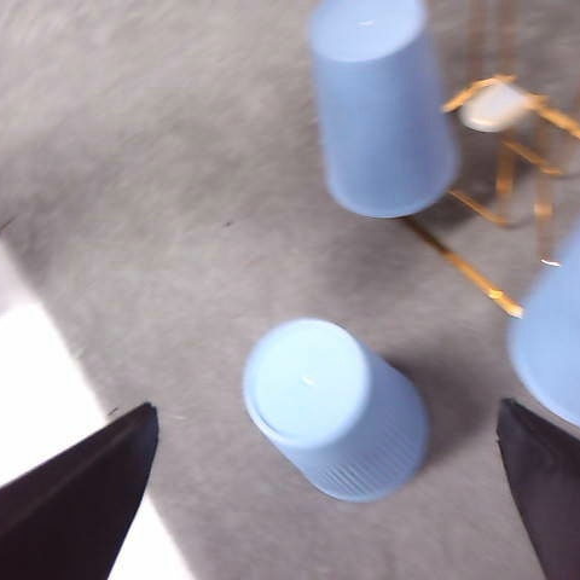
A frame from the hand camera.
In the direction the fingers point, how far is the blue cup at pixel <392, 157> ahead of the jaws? 19.7 cm
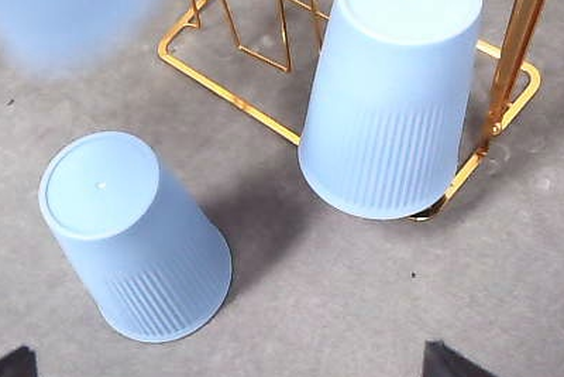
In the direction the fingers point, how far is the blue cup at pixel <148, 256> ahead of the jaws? 16.0 cm
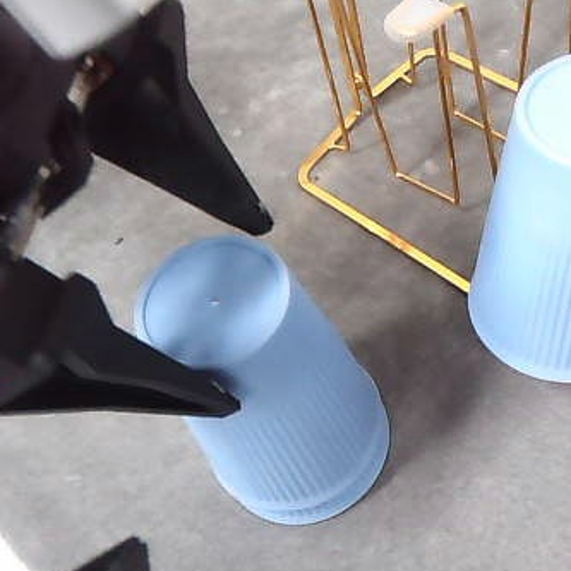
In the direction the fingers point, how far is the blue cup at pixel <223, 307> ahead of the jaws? 15.0 cm
